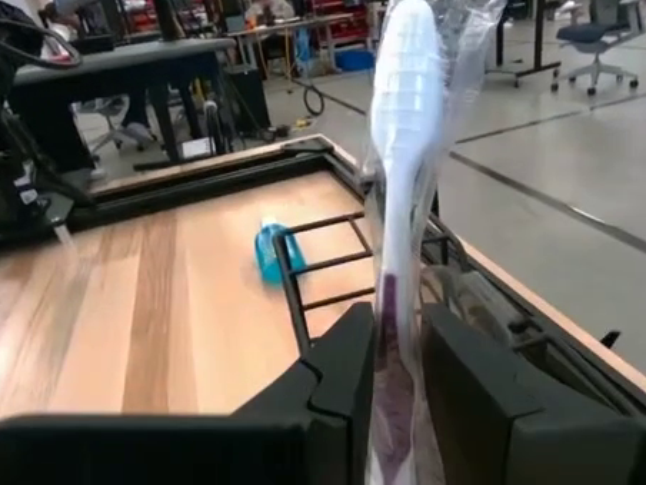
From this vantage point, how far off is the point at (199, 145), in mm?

3504mm

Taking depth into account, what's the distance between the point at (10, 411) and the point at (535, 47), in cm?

512.5cm

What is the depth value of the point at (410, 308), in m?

0.093m

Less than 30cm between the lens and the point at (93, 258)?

no

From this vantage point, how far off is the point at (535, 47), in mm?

4411mm

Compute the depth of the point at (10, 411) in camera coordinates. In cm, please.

29.9cm

